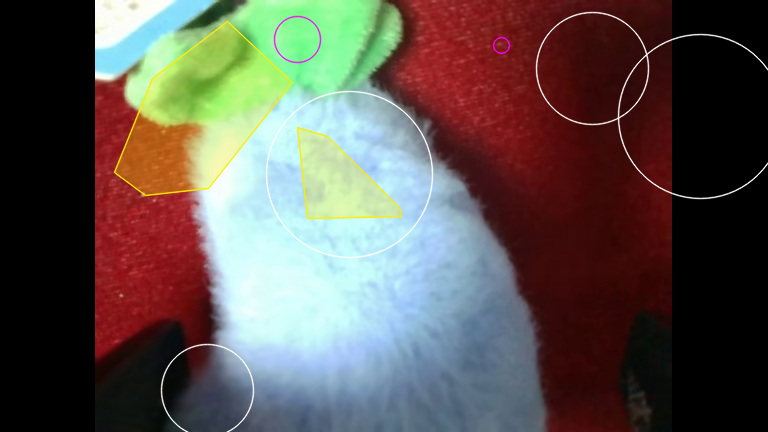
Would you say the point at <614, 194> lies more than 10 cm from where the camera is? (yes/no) Yes.
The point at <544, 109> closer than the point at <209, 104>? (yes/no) No.
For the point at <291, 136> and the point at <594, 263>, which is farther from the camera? The point at <594, 263>.
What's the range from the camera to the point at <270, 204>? 9.9 cm.
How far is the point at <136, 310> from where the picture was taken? 13.8 cm.
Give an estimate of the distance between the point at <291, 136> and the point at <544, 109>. 6.4 cm.
